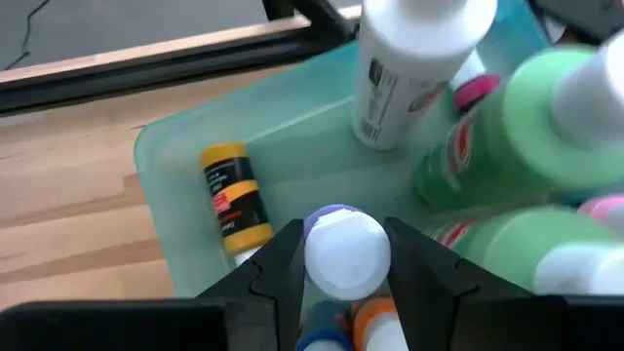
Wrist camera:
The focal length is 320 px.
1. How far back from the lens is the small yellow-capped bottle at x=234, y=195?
21.3 cm
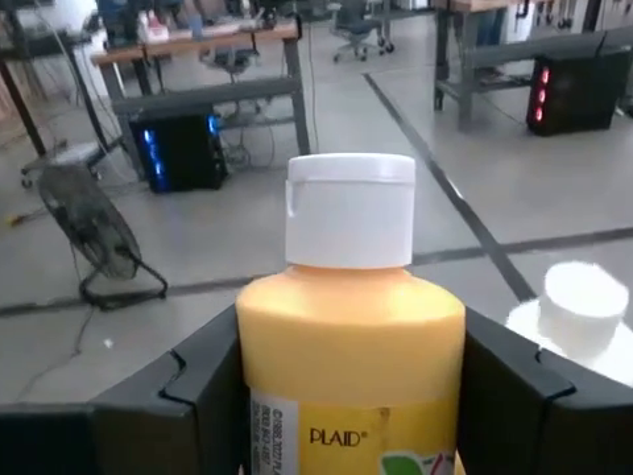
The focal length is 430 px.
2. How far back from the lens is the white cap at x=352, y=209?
8.0 cm
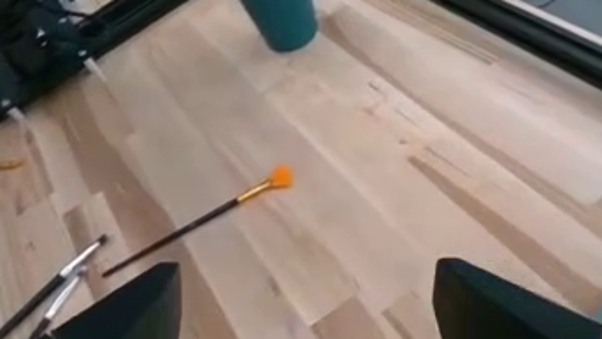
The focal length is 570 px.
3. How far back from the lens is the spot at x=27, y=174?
58.5 cm
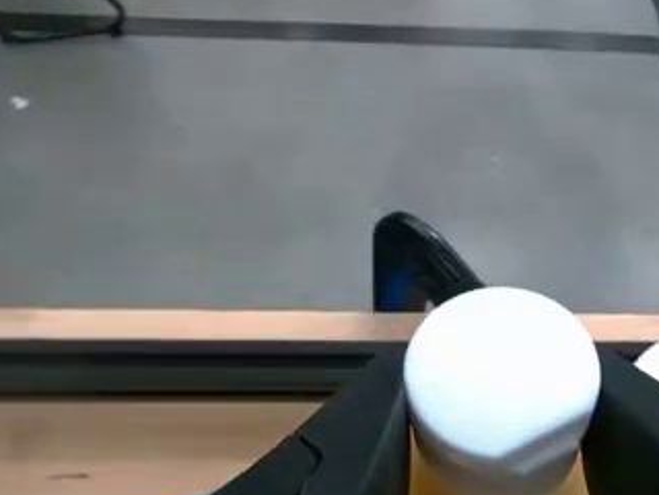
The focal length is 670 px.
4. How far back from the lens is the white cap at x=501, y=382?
8.9 cm
